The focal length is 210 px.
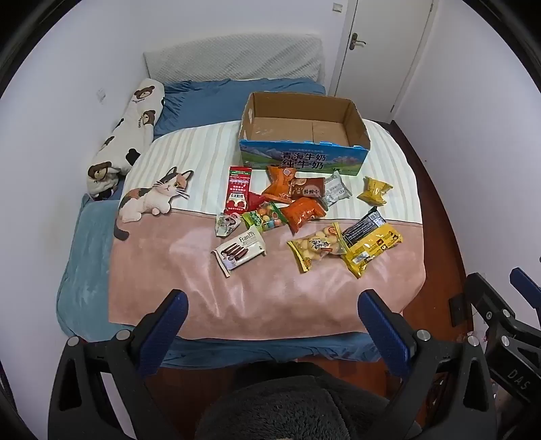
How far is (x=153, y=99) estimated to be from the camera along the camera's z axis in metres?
1.05

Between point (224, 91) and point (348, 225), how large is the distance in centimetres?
143.1

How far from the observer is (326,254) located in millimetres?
420

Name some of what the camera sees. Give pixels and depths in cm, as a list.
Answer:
- long yellow packet (374, 248): 39.7 cm
- cardboard box (355, 118): 49.5 cm
- small yellow pouch (374, 191): 44.8 cm
- biscuit bag (316, 246): 40.3 cm
- bed (236, 304): 38.9 cm
- orange pouch (303, 213): 43.4 cm

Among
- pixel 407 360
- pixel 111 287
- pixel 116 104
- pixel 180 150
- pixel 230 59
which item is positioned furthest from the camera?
pixel 230 59

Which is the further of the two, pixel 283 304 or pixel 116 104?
pixel 116 104

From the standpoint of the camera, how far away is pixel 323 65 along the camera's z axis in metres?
1.45

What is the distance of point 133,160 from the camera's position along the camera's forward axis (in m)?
0.89

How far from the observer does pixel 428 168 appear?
1570 mm

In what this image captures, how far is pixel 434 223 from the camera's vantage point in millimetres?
1338

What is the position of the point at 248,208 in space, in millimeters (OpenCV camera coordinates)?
(-56, -42, 463)

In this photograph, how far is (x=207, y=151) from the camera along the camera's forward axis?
20.83 inches

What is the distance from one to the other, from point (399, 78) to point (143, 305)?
2634mm

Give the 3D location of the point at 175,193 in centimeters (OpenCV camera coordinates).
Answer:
(-23.6, -8.1, 45.9)

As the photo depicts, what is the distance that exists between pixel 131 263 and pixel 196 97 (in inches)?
53.44

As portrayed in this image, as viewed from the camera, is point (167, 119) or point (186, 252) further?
point (167, 119)

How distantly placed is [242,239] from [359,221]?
0.841ft

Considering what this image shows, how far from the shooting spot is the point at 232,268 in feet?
1.30
